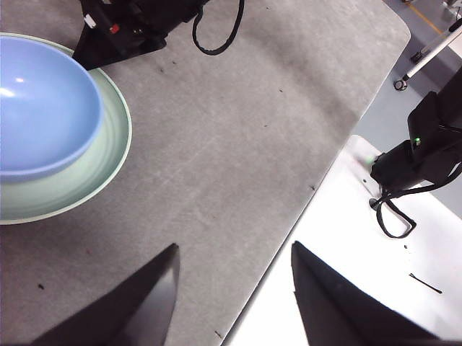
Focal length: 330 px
jaw tips to the blue bowl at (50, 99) forward along the gripper's axis	22.5 cm
fingertips to the green plate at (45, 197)	23.3 cm
Vertical direction from the tool axis to the black strap at (204, 50) in wrist view	Up
L/R offset from the fingertips to the black strap at (204, 50)	4.4 cm left
the blue bowl vertical alignment error from the gripper's centerline, hand camera	2.6 cm up
required lateral move for the blue bowl	Left
TCP approach offset of the black strap at (204, 50)	37.1 cm
